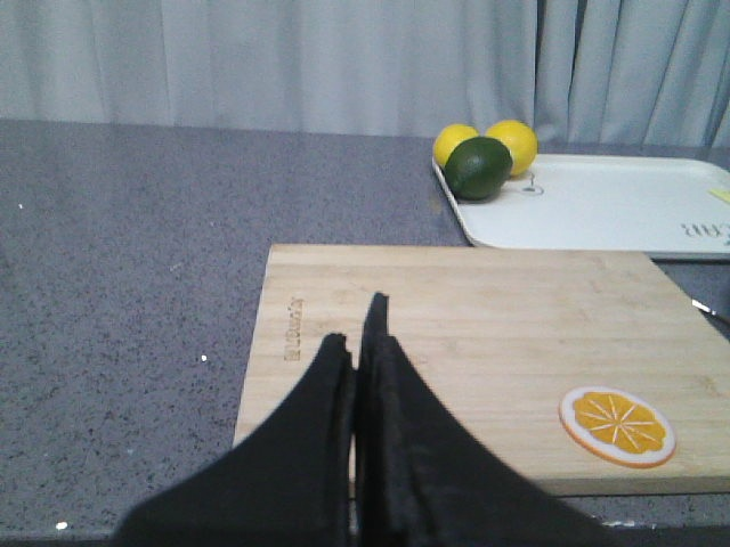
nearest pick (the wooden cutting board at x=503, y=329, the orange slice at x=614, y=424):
orange slice
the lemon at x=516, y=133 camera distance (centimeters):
66.2
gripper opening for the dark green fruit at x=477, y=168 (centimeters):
7.0
